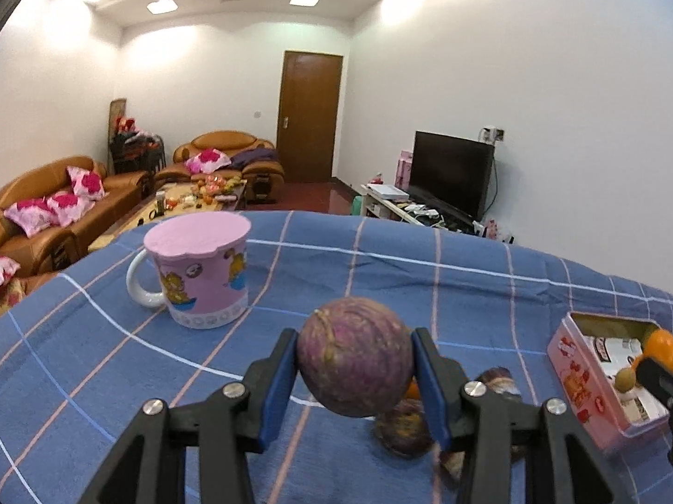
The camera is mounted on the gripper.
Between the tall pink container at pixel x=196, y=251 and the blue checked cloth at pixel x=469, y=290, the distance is 26.1 centimeters.
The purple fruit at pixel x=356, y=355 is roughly 4.2 centimeters across.
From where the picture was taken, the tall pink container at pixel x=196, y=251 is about 18.9 centimeters away.
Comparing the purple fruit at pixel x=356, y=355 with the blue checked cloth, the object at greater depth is the blue checked cloth.
